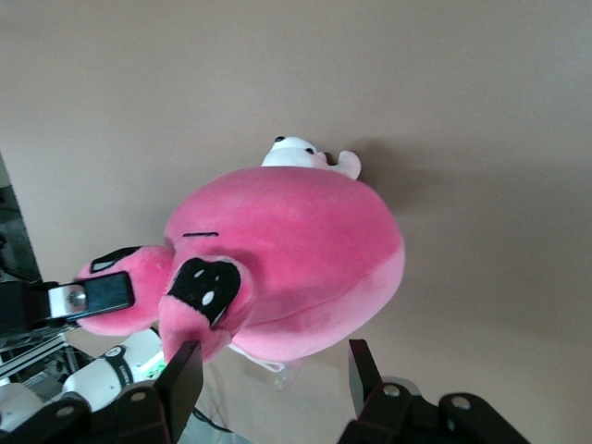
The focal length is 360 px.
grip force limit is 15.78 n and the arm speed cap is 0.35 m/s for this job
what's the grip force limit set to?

the grip force limit is 15.78 n.

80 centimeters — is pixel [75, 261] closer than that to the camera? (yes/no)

no

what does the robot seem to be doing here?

handling a plush toy

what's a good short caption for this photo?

robot wrist view of a pink plush

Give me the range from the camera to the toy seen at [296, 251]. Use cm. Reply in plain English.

22.6 centimeters, roughly.

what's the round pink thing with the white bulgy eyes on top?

it's a soft pink plush toy.

